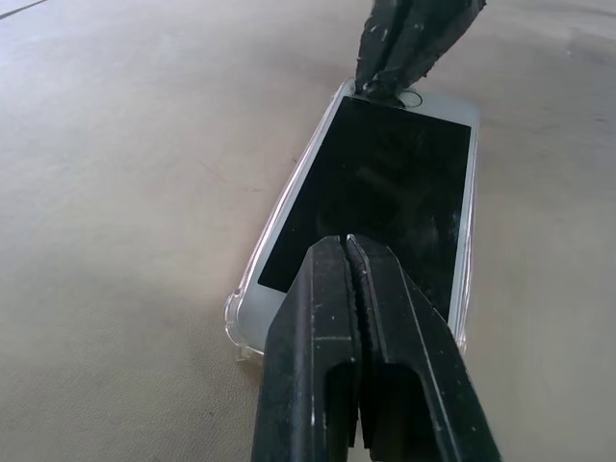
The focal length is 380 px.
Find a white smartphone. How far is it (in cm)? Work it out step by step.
Location: (411, 197)
Edge pixels: (271, 217), (471, 228)
Size in the image = sqrt((471 - 271)**2 + (228 - 217)**2) = 200 px
True size ~ 6.6 cm
Distance from the camera = focal length * true size / size in the image = 380 * 6.6 / 200 = 12.5 cm
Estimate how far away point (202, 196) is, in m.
0.134
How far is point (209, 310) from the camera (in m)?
0.107
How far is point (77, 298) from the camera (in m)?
0.108
